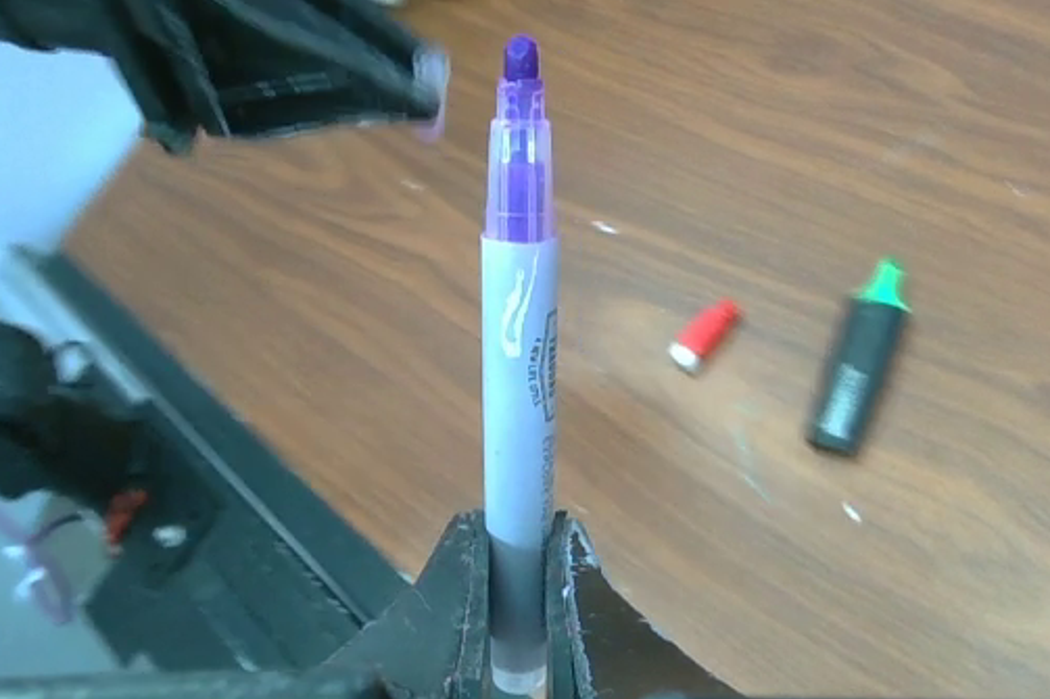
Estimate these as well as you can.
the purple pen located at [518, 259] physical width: 1.0 cm
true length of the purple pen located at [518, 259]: 10.0 cm
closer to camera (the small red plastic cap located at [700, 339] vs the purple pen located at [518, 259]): the purple pen
